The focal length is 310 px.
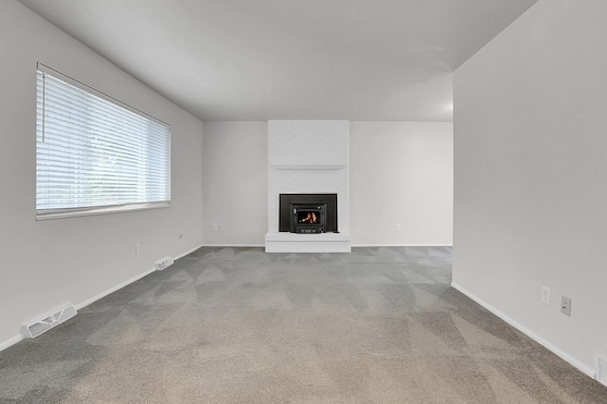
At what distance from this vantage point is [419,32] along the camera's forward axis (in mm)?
2681

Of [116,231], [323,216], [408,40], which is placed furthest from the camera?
[323,216]

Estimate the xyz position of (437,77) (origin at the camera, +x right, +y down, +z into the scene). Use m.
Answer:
(1.66, -1.53, 3.80)

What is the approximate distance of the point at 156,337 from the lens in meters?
2.36

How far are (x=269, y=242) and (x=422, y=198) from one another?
3.21 meters

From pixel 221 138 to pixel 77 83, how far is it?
3.41 metres

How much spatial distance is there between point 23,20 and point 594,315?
4.33 metres

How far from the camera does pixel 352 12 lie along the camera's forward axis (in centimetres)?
237

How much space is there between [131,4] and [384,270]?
12.9 ft

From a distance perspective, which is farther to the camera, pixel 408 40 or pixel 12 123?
pixel 408 40

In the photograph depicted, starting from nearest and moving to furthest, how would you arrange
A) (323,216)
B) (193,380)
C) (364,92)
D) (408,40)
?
(193,380), (408,40), (364,92), (323,216)

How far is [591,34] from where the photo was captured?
5.90ft

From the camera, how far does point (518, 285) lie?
2.44 metres

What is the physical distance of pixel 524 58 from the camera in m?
2.36

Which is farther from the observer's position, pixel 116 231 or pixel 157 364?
pixel 116 231

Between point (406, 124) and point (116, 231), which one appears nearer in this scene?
point (116, 231)

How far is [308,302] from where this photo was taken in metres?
3.09

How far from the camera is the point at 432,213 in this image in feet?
20.6

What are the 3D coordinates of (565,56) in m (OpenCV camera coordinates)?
(1.71, -0.95, 1.98)

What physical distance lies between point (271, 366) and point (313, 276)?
214cm

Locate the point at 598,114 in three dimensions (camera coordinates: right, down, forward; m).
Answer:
(1.70, -0.50, 1.75)

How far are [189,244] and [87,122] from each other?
299cm

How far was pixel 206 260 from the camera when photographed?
16.2 ft
